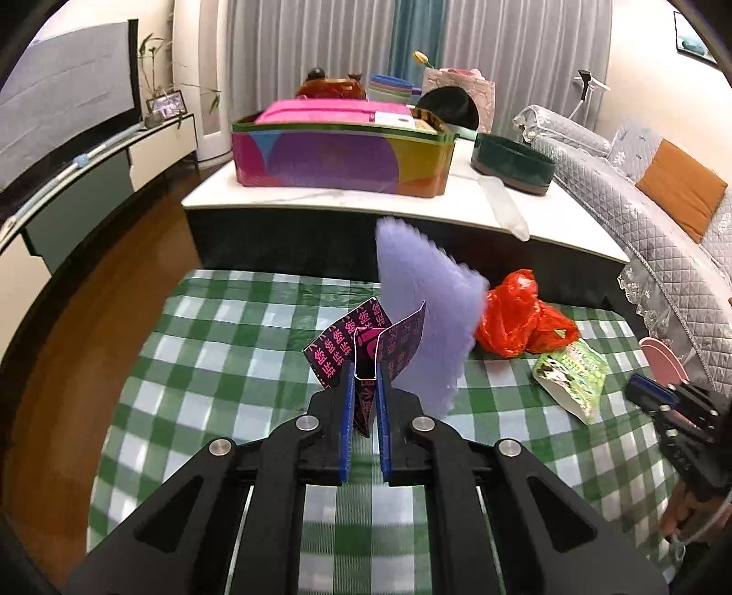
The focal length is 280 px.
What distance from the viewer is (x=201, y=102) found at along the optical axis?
1153 mm

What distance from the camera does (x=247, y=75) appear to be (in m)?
1.41

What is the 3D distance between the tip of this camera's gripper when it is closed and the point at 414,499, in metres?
0.13

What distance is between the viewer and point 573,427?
0.21 m

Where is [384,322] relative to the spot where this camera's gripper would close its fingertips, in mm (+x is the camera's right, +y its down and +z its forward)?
(9, -23, 14)

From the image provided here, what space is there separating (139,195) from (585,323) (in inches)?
82.44

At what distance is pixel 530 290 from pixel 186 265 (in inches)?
40.32

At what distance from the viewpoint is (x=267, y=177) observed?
27.8 centimetres

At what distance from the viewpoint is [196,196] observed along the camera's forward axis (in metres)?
0.27

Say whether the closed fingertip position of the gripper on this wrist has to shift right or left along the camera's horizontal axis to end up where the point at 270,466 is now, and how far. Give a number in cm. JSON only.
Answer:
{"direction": "left", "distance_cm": 2.3}

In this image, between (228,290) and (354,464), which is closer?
(354,464)

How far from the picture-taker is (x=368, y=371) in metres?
0.12

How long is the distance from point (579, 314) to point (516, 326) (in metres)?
0.19

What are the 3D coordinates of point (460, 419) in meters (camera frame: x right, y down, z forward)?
(0.082, 0.106, 0.222)

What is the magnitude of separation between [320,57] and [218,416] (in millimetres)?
2107

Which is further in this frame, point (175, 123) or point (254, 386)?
point (175, 123)

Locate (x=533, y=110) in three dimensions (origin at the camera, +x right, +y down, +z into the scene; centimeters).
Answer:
(99.4, -112.3, 117.6)

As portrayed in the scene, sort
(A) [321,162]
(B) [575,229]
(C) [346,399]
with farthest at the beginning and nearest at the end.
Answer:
(B) [575,229], (A) [321,162], (C) [346,399]

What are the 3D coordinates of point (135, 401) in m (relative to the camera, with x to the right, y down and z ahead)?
(-0.226, 0.101, 0.192)

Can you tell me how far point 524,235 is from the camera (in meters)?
0.25

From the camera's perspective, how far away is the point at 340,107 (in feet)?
0.99

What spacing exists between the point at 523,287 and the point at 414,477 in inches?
8.14

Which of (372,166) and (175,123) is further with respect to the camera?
(175,123)

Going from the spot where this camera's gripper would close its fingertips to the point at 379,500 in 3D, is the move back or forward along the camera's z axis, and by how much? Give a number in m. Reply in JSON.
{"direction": "forward", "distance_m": 0.041}

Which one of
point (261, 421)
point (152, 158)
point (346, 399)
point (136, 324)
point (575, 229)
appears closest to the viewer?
point (346, 399)

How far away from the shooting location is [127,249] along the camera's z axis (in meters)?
0.90

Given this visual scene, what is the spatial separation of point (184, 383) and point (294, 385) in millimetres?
111
